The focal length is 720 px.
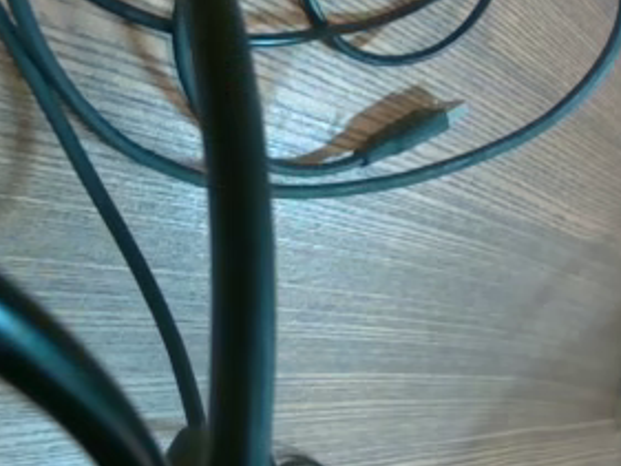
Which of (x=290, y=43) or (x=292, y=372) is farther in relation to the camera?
(x=292, y=372)

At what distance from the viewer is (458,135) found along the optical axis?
0.940 feet

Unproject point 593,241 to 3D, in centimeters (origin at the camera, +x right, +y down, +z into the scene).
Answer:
(15.5, 0.5, 41.8)

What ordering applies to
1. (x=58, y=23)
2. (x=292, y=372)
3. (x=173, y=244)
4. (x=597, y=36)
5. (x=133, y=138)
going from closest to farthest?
(x=58, y=23), (x=133, y=138), (x=173, y=244), (x=292, y=372), (x=597, y=36)

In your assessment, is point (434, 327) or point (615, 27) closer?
point (434, 327)

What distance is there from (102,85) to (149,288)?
0.190ft

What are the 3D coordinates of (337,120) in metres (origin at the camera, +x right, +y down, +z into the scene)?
(0.008, -0.036, 0.233)

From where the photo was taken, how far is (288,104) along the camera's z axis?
21.5cm

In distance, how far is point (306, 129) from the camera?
8.80 inches

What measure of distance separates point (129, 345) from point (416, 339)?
0.495 feet

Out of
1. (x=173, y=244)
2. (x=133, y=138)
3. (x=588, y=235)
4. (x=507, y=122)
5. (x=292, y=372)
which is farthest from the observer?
(x=588, y=235)

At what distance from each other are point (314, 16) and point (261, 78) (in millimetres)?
25

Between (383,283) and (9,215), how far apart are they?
157 mm

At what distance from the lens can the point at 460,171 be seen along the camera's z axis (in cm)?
29.6

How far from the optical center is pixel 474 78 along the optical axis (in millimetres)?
280

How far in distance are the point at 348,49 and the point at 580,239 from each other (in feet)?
0.76

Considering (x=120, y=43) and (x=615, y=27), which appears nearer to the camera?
(x=120, y=43)

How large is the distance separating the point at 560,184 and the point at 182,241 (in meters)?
0.23

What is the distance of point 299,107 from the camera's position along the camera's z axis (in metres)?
0.22

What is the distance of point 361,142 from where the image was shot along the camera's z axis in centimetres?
24.6

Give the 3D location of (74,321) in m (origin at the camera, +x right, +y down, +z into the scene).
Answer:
(-0.063, 0.023, 0.185)

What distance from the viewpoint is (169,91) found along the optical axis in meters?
0.18

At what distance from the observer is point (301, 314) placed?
0.25m
